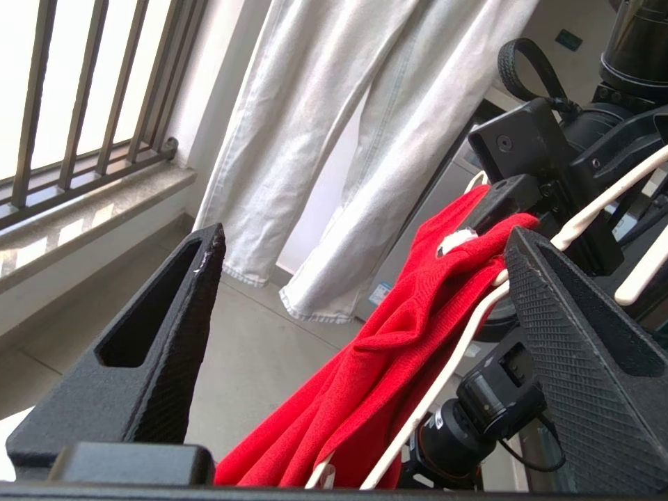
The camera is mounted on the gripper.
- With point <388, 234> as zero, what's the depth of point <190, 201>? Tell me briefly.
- Point <190, 201> sits 792 mm further back.
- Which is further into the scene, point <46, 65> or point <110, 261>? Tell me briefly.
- Point <110, 261> is the farther one.
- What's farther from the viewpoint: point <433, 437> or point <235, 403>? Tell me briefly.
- I'd go with point <235, 403>.
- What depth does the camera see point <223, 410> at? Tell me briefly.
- That's 1177 mm.
